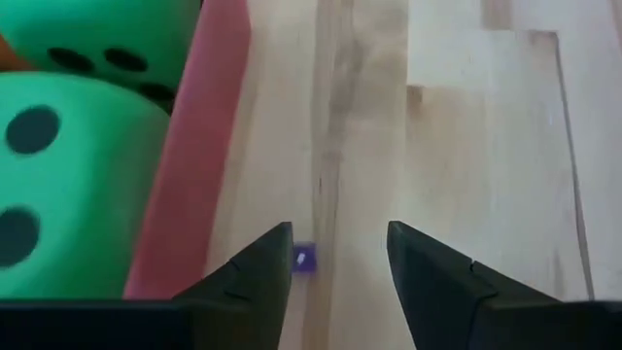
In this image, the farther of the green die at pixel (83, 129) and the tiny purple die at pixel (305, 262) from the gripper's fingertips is the green die.
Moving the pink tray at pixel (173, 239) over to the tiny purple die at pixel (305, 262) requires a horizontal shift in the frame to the right.
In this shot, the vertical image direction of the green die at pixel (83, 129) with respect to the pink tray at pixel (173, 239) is up.
